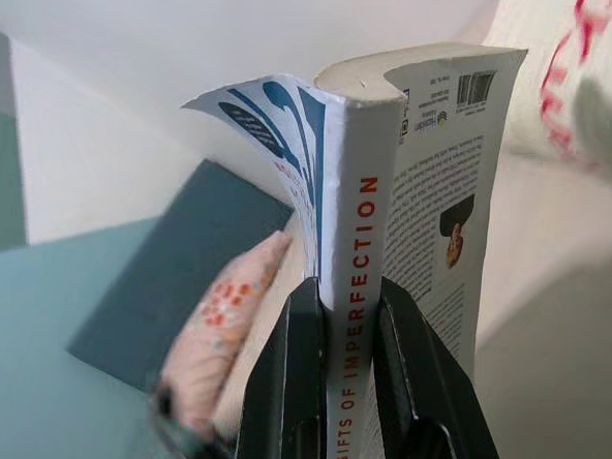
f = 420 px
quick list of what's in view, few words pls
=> paperback book, black gripper fingers, dark teal flat rectangle, pink floral fabric item, white item with red markings
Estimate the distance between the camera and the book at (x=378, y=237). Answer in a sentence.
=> Its depth is about 8.0 cm.
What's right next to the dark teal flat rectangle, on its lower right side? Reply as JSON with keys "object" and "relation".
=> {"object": "pink fabric item with orange-red flowers", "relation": "next to"}
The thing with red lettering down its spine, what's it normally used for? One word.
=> reading
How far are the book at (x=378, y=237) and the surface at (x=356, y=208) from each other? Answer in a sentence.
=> I get 0.8 cm.
